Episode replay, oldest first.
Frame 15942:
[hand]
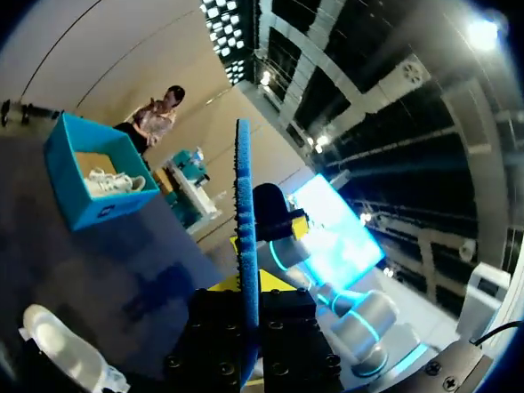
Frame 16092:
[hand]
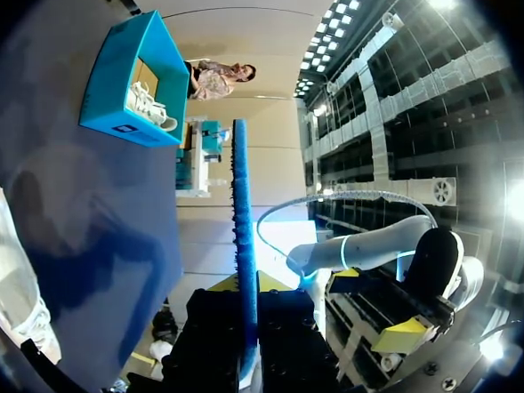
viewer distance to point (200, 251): 6.7 ft
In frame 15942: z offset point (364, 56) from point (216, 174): 1.5 ft
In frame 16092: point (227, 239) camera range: 7.0 ft
